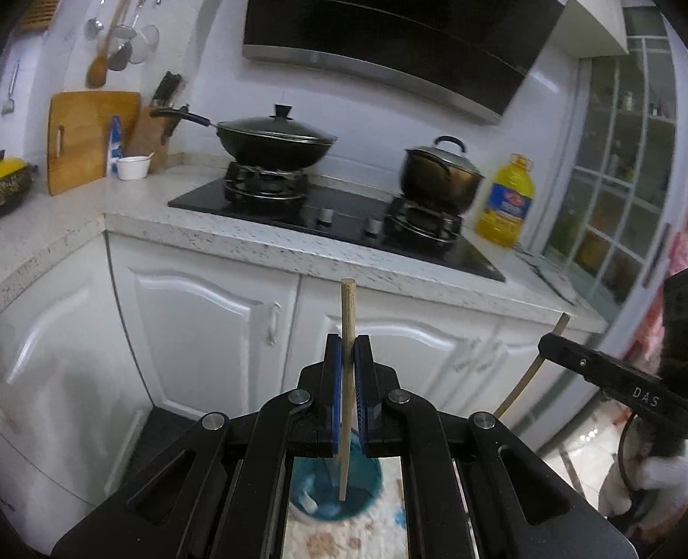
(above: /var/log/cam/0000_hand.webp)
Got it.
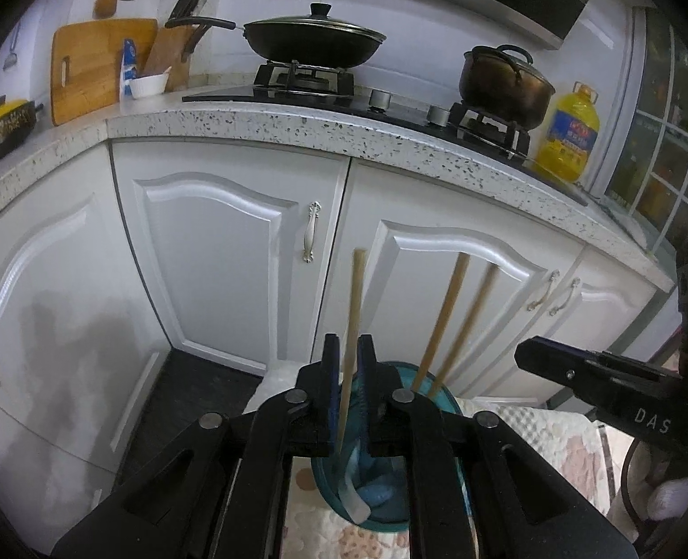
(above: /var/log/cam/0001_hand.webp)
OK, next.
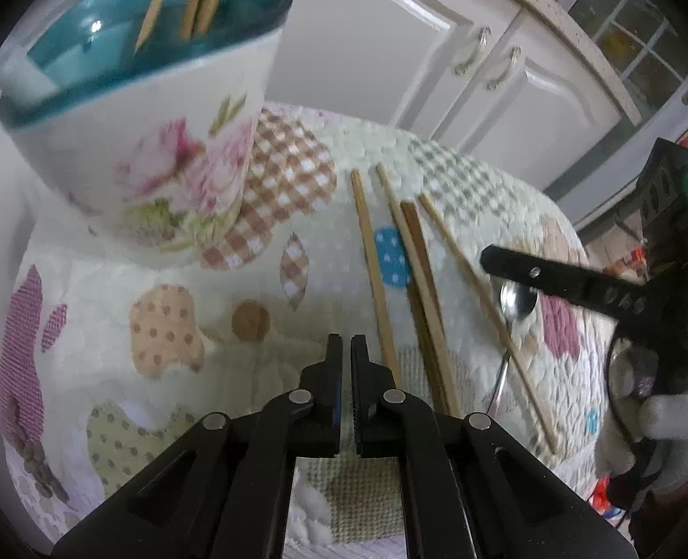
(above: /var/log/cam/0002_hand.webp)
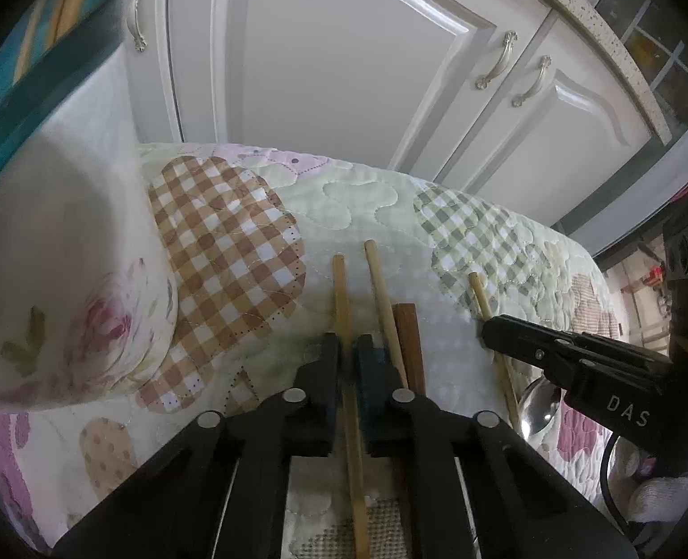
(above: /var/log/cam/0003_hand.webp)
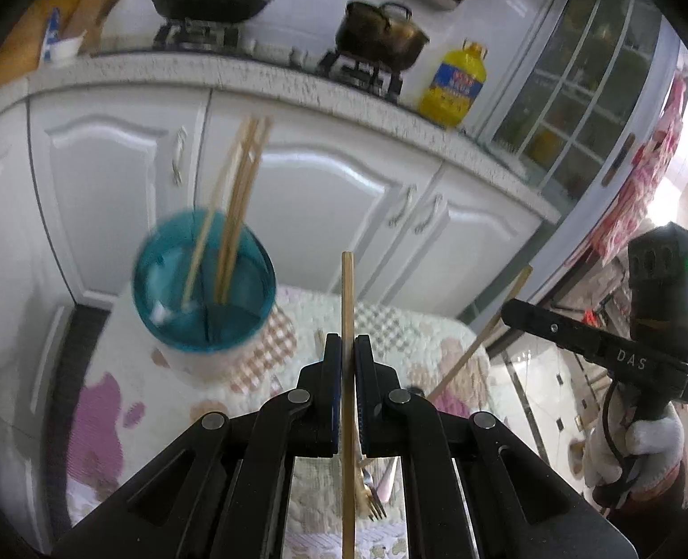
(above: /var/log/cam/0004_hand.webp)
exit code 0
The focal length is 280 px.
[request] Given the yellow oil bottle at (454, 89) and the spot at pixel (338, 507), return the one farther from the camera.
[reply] the yellow oil bottle at (454, 89)
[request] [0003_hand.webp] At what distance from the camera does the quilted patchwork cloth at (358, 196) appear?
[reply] 163 mm
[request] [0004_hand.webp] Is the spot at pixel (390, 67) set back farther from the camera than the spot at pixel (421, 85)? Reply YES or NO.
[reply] NO
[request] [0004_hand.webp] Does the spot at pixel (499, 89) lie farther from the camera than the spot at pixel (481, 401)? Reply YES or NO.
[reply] YES
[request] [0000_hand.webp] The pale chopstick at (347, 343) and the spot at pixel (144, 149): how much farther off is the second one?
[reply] 487 mm
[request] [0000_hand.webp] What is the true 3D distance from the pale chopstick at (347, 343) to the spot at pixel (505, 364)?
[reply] 691 mm
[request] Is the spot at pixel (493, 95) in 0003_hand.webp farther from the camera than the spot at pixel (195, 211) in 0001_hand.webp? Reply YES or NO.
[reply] NO
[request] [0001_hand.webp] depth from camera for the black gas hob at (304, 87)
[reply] 468 mm
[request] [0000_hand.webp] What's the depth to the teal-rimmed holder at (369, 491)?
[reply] 255 mm
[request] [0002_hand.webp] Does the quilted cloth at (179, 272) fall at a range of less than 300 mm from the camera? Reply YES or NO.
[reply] YES
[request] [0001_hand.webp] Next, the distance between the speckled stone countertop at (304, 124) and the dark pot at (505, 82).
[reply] 432 mm
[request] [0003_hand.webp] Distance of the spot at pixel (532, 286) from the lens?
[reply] 173 mm
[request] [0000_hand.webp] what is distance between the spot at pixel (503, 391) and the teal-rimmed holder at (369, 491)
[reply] 630 mm
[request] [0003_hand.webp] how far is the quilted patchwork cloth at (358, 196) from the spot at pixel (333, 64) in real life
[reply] 234 mm
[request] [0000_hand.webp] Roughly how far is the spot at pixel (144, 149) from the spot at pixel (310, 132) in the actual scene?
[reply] 531 mm
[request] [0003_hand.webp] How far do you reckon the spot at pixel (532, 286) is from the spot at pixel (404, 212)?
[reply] 115 mm
